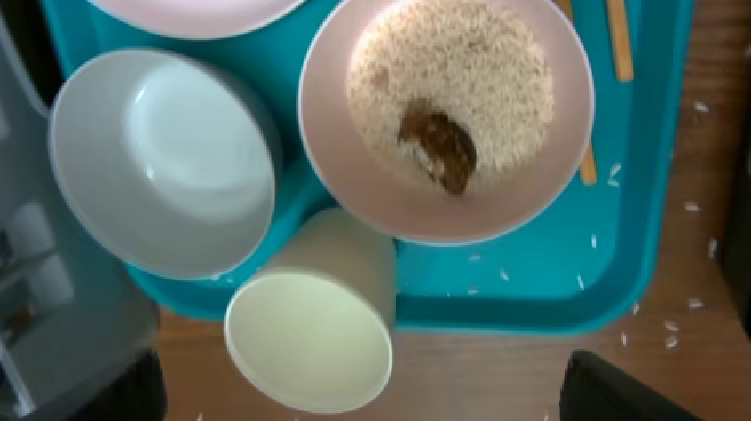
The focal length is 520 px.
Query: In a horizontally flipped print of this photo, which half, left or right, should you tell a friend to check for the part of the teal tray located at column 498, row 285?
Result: left
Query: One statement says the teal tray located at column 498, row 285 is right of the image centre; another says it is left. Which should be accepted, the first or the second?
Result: the first
